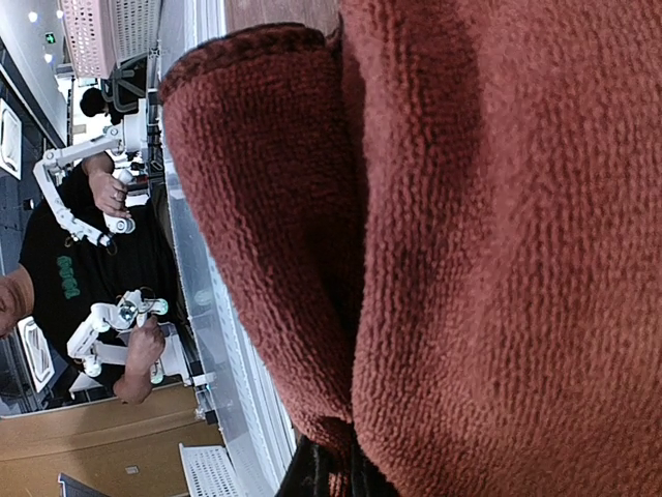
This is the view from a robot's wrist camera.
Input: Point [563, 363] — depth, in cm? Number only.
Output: 4.3
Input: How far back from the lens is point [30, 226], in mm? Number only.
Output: 738
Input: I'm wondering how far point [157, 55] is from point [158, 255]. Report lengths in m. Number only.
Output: 0.530
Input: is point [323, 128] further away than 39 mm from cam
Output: Yes.
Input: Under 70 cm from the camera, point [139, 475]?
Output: No.
